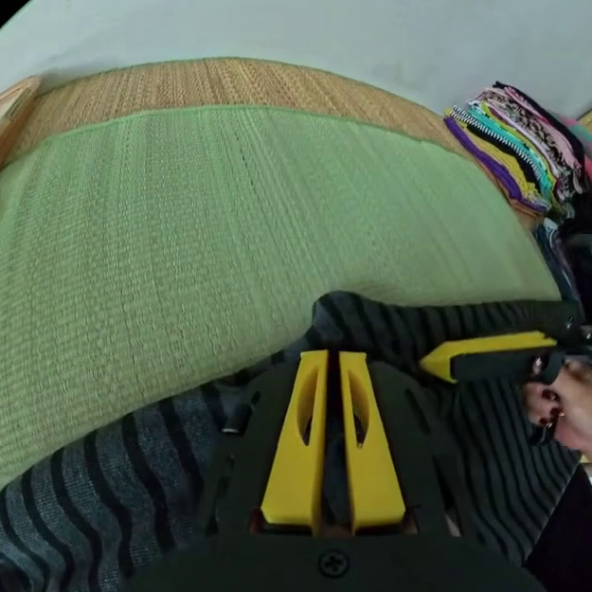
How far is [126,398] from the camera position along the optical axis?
0.155 metres

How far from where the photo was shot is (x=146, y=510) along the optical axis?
98 millimetres

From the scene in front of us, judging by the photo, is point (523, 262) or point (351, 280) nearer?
point (351, 280)

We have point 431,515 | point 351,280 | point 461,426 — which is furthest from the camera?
point 351,280

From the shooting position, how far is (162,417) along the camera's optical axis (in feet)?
0.398

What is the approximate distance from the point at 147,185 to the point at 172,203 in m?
0.040

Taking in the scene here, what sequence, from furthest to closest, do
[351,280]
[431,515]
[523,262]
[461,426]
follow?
[523,262]
[351,280]
[461,426]
[431,515]

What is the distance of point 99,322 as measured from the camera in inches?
6.83

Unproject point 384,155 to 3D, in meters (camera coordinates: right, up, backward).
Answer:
(0.134, 0.239, -0.405)

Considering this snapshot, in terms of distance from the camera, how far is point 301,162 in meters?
0.321

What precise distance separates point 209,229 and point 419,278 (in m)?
0.229

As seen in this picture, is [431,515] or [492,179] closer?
[431,515]

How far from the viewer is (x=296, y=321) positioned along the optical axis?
219mm

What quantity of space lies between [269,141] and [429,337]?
0.986 ft

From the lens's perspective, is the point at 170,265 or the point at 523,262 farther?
the point at 523,262

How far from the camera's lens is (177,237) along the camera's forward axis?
0.224m

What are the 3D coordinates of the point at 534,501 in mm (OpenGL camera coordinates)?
(271, -218, -156)

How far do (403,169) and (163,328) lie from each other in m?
0.422

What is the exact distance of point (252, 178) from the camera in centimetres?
28.2

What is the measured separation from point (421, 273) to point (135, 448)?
1.050ft

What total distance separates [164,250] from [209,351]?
97 millimetres

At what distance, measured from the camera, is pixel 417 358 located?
194 mm

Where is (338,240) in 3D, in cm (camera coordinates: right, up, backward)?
(4.3, 5.9, -27.7)
